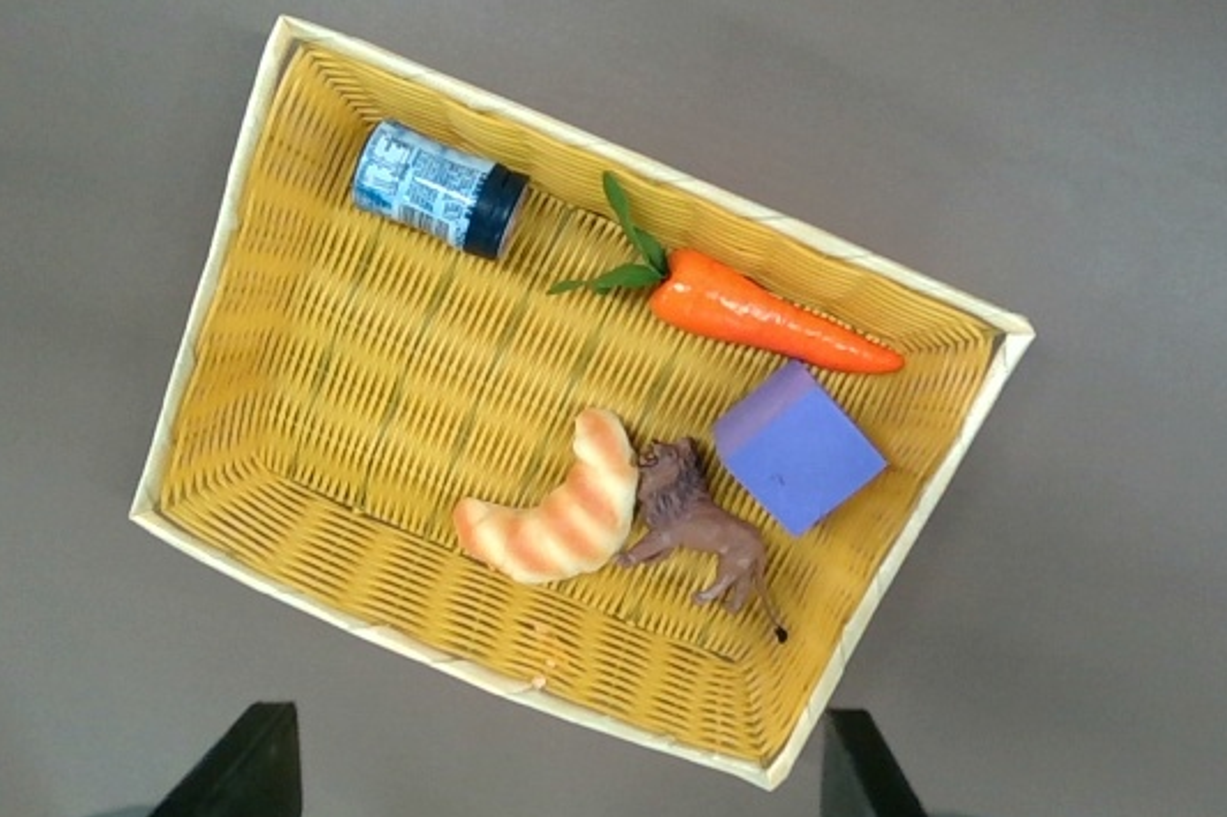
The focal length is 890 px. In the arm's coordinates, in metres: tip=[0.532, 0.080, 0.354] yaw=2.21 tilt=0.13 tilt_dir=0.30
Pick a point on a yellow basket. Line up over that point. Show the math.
Yellow basket: at (302, 424)
Where the gripper would land: (629, 364)
Gap right in the image ~ -0.193 m
Gap up in the image ~ -0.036 m
Image right, in the arm's axes = (cos(yaw), sin(yaw)) = (cos(2.21), sin(2.21)) = (-0.597, 0.803)
Image up, in the arm's axes = (-sin(yaw), cos(yaw)) = (-0.803, -0.597)
Move = gap right * image right + gap up * image up = -0.193 * (-0.597, 0.803) + (-0.036) * (-0.803, -0.597) = (0.144, -0.133) m
Target = tip + move = (0.532, 0.080) + (0.144, -0.133) = (0.676, -0.053) m
Length of the move = sqrt(0.144**2 + (-0.133)**2) = 0.196 m
Lined up already (within 0.02 m)? 0.196 >= 0.02, so no
